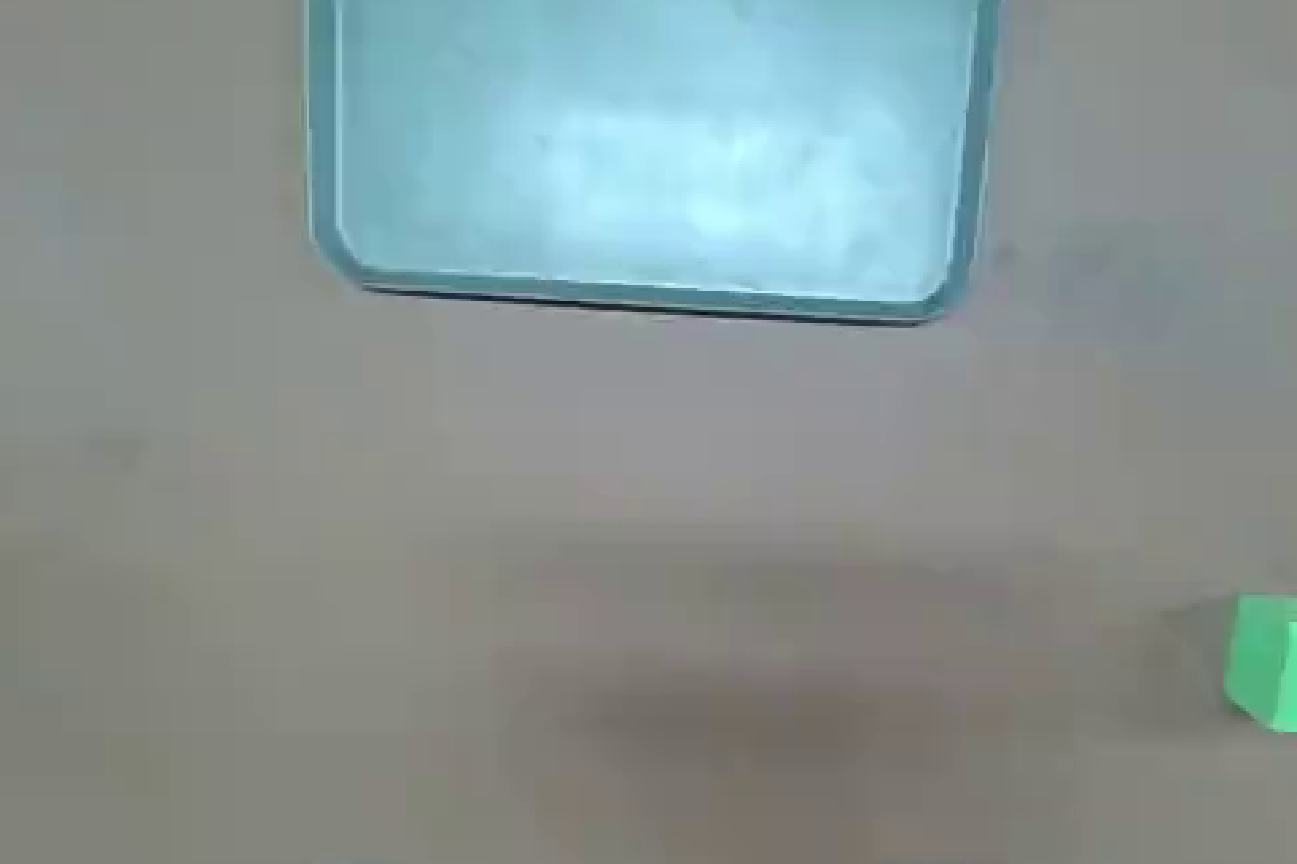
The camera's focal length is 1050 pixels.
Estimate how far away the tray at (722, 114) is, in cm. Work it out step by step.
Real span ~ 35.5 cm
Edge pixels: (308, 117), (988, 117)
Span in pixels = 988 - 308 = 680 px
Depth = focal length * real span / span in pixels = 1050 * 35.5 / 680 = 54.8 cm
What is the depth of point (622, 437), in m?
0.575
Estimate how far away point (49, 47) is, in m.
0.540
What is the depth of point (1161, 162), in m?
0.538
